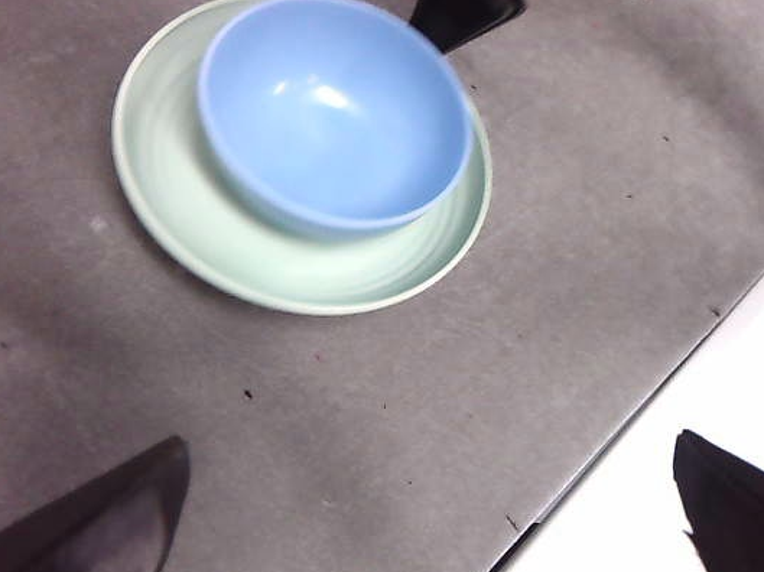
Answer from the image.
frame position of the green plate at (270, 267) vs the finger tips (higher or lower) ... Higher
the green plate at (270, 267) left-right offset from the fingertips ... 9.4 cm to the left
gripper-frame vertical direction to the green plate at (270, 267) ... Down
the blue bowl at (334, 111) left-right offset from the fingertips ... 6.5 cm to the left
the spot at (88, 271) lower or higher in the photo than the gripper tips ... Higher
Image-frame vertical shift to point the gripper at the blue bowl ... Up
